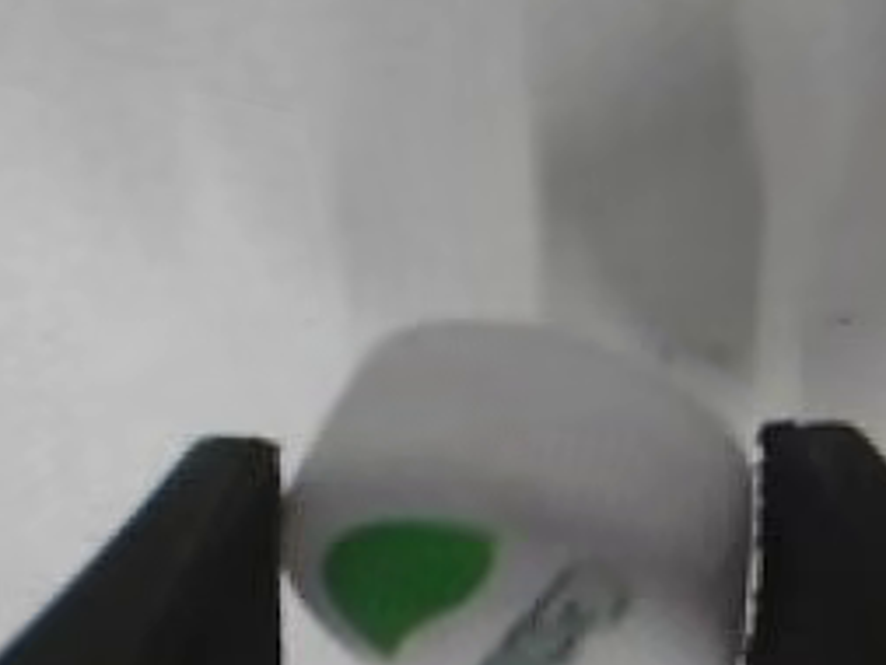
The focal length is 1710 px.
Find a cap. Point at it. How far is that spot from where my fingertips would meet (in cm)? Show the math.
Where the fingertips would meet: pixel (520, 558), depth ≈ 12.1 cm
Cap: pixel (523, 561), depth ≈ 10.6 cm
Forward = object depth - fingertip depth = 10.6 - 12.1 = -1.5 cm
Right of the fingertips ≈ 0.0 cm
Down from the fingertips ≈ -0.3 cm
Total distance = sqrt(forward^2 + right^2 + down^2) = sqrt((-1.5)^2 + 0.0^2 + (-0.3)^2) = 1.5 cm
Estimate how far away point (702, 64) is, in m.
0.117
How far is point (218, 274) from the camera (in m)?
0.137
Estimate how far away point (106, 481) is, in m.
0.150
